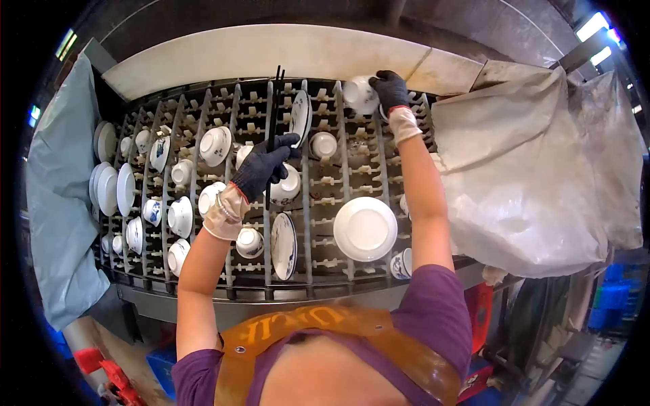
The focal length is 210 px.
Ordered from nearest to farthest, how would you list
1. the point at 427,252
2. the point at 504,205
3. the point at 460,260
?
the point at 427,252 < the point at 504,205 < the point at 460,260

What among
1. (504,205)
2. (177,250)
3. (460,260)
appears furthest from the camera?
(460,260)

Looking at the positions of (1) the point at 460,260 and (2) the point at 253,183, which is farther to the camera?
(1) the point at 460,260

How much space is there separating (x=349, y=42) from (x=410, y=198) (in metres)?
0.368

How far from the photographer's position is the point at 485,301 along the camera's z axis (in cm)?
63.5

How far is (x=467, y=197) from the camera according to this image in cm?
47.3

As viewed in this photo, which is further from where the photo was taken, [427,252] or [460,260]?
[460,260]

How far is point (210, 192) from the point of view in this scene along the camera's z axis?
431 mm

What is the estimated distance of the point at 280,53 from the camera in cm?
41.0

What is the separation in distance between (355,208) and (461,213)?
0.920 feet

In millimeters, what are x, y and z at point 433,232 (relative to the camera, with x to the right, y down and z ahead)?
(158, 52, 325)

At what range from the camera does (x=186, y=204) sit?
0.419 meters

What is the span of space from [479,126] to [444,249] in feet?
1.517

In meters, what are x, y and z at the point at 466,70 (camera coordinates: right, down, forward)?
(0.382, -0.396, 0.452)

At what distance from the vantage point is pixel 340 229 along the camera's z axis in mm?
485

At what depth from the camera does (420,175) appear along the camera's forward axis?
1.198 ft

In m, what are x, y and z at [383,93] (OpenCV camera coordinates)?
(0.089, -0.221, 0.379)

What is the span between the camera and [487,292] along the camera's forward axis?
25.20 inches

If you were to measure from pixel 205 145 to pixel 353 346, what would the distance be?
548 millimetres

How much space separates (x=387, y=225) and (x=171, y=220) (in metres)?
0.558

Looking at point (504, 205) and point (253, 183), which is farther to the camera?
point (504, 205)

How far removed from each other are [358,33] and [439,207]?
0.400m

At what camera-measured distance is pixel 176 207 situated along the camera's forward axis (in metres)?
0.407
